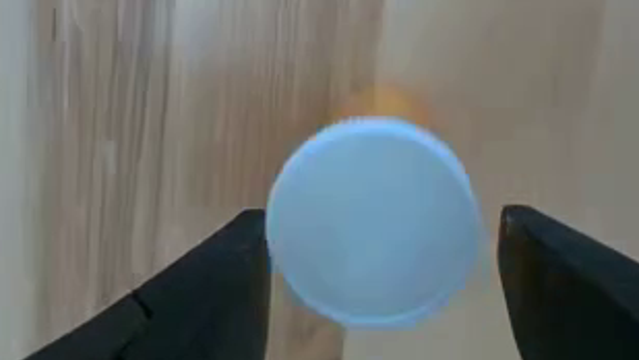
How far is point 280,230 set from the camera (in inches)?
3.63

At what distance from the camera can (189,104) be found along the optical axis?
0.476 feet

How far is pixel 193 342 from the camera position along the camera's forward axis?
66 millimetres

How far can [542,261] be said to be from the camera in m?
0.089

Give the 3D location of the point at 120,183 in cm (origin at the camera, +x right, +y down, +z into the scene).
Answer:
(-4.5, 0.0, 15.1)

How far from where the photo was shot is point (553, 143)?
140 millimetres

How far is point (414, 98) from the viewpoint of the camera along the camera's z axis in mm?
140

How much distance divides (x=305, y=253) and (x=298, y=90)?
0.189 ft

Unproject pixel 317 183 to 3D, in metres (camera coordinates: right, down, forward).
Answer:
(0.000, 0.000, 0.091)

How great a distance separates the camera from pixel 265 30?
14.0 cm

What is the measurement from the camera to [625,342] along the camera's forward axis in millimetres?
71

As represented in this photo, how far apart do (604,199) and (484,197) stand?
25 mm

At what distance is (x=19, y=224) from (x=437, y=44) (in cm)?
10.3

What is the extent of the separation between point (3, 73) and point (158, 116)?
0.036 metres

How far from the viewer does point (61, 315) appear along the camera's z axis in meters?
0.161

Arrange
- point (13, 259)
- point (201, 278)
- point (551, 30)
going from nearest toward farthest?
1. point (201, 278)
2. point (551, 30)
3. point (13, 259)

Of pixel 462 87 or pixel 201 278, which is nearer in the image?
pixel 201 278

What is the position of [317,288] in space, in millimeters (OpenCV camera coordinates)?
(0, 15, 93)

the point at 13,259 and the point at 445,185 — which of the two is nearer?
the point at 445,185

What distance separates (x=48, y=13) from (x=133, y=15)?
0.062 feet

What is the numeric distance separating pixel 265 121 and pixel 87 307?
0.203 feet

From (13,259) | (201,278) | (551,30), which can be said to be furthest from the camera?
(13,259)
